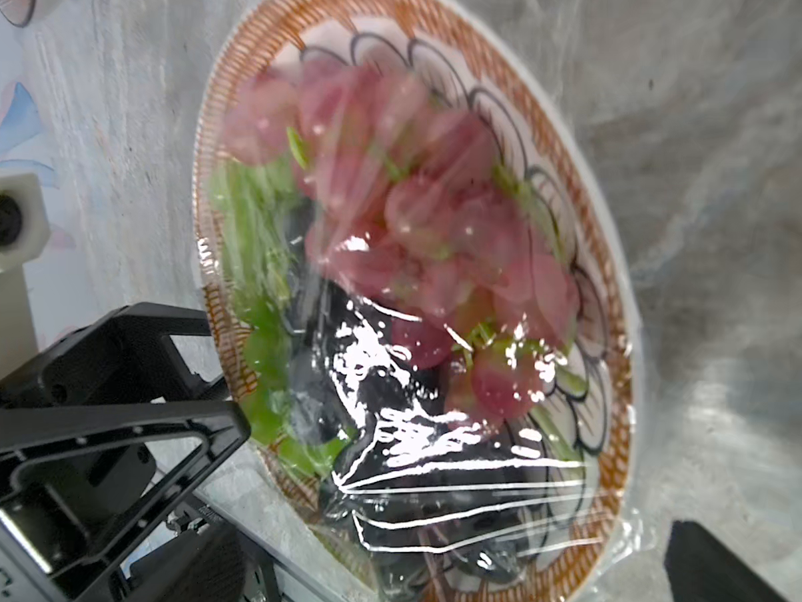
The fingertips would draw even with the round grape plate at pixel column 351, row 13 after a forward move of 7.7 centimeters.
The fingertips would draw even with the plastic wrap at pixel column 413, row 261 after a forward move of 4.2 centimeters.
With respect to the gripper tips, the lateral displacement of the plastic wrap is 1.4 centimeters to the left.
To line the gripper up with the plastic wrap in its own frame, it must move 4.3 centimeters up.
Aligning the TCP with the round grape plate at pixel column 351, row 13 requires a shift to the left.
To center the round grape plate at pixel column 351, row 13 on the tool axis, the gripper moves 3.2 centimeters to the left and 9.6 centimeters up.
